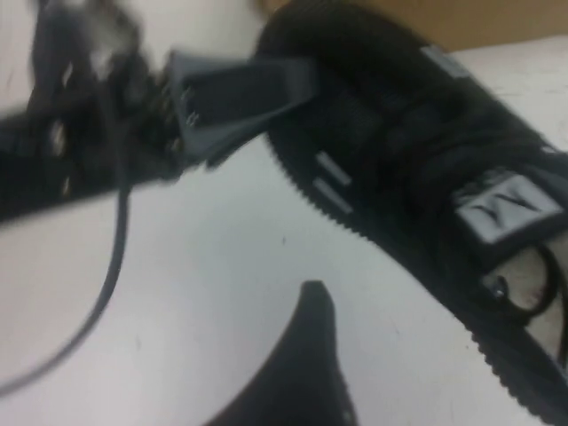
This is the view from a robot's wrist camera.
What's the spatial distance between the spot at pixel (466, 54) and the spot at pixel (498, 398)?
(A) 27.9 cm
(B) 41.6 cm
A
What depth would a depth sensor at the camera report for the spot at pixel (499, 65)?
(A) 26.4 cm
(B) 15.7 cm
(C) 44.3 cm
(D) 9.3 cm
C
Which sits in front relative to the camera, the spot at pixel (17, 58) or the spot at pixel (545, 118)?
(A) the spot at pixel (545, 118)
(B) the spot at pixel (17, 58)
A
How far off is the spot at pixel (430, 303) from whoever took this picture?
(A) 27.3 cm
(B) 43.7 cm
B
Find the real distance, not the image one, between the spot at pixel (545, 118) and the spot at pixel (17, 58).
(A) 37.6 cm
(B) 69.3 cm
(C) 236.0 cm
(D) 127.9 cm
B
how about the spot at pixel (498, 398), is it farther than 80 cm from the camera
(A) No
(B) Yes
A
The spot at pixel (166, 323) closer than 110 cm to the lens?
(A) No
(B) Yes
B
